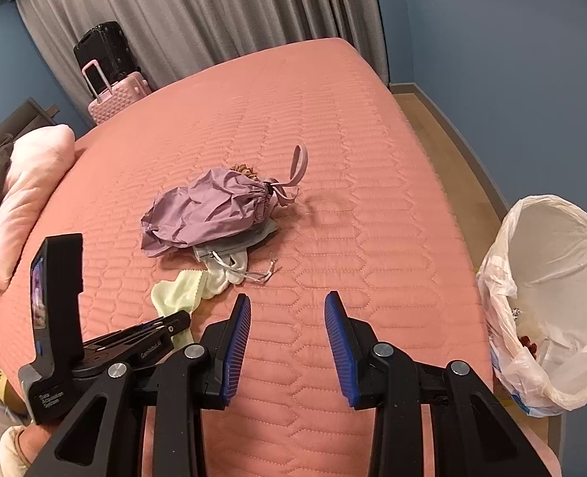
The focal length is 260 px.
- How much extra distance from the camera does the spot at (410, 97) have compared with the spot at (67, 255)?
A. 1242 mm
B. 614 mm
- A. 1242 mm
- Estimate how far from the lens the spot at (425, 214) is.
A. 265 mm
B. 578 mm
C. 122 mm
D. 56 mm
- A. 265 mm
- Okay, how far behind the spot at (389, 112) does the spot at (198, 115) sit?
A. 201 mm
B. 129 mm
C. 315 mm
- A. 201 mm
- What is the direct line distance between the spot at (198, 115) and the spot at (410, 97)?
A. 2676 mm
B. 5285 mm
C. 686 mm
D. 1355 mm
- D. 1355 mm
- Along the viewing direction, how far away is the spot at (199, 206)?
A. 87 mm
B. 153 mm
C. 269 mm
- C. 269 mm
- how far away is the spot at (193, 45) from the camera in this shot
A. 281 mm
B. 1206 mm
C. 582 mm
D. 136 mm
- B. 1206 mm
